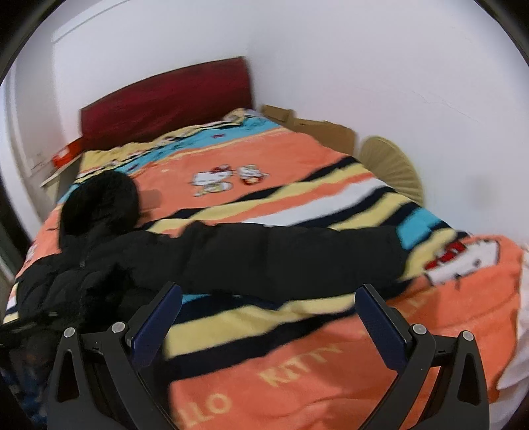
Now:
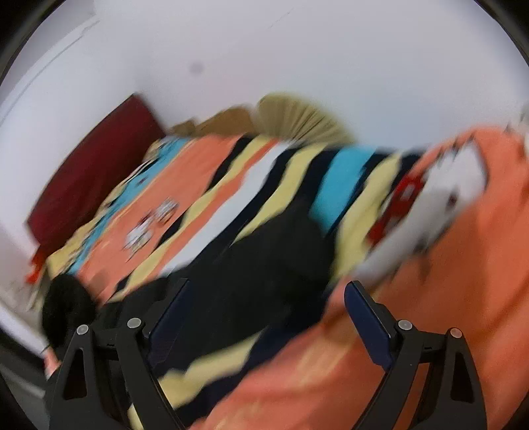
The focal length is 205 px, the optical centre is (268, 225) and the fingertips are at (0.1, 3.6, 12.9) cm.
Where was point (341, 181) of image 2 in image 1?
[416, 227]
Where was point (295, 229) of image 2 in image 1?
[390, 243]
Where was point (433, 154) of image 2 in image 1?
[474, 238]
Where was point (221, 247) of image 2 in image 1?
[321, 227]
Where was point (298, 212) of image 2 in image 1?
[391, 233]
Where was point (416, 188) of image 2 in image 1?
[459, 250]
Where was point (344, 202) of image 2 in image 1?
[416, 240]
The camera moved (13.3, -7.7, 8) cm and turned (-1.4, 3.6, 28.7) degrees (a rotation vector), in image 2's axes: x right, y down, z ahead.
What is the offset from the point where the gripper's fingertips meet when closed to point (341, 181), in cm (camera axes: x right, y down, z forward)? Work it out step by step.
In image 1: (416, 227)
Lens distortion: too large to triangulate
Estimated depth ≈ 25.4 cm
Right of the camera ≈ 9.6 cm
Down from the camera ≈ -5.8 cm
Offset = (right, down, depth) − fingertips = (9.6, -5.8, 25.4) − (0.1, 3.6, 12.9) = (9.5, -9.4, 12.5) cm
Is that point where the fingertips would close? no
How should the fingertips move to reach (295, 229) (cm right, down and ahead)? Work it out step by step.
In image 1: (390, 243)
Lens distortion: too large to triangulate
Estimated depth ≈ 20.6 cm
Right of the camera = (x − centre x) × depth ÷ focal length = (295 − 268) × 20.6 ÷ 205 = 2.7 cm
Down from the camera = (y − centre y) × depth ÷ focal length = (229 − 225) × 20.6 ÷ 205 = 0.4 cm
Offset = (right, down, depth) − fingertips = (2.7, 0.4, 20.6) − (0.1, 3.6, 12.9) = (2.6, -3.2, 7.7) cm
Is that point where the fingertips would close? no
